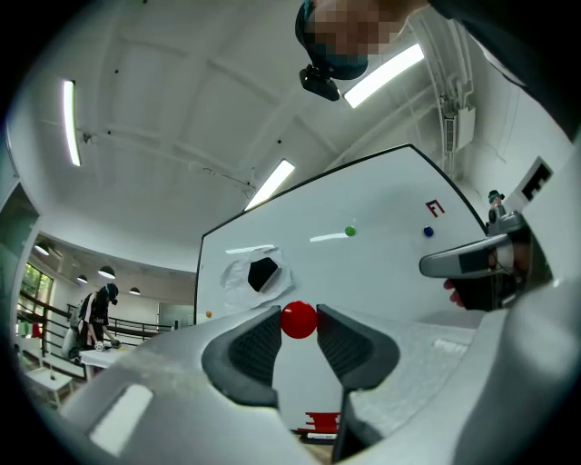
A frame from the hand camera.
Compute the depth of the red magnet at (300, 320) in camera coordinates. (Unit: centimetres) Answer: Around 10.0 cm.
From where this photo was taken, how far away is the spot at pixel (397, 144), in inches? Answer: 81.9 in from the camera.
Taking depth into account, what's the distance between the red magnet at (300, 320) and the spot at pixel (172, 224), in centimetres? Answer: Around 354.7 cm.
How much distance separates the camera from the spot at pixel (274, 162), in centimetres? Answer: Close to 240.3 cm.
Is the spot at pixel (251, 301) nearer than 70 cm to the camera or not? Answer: yes
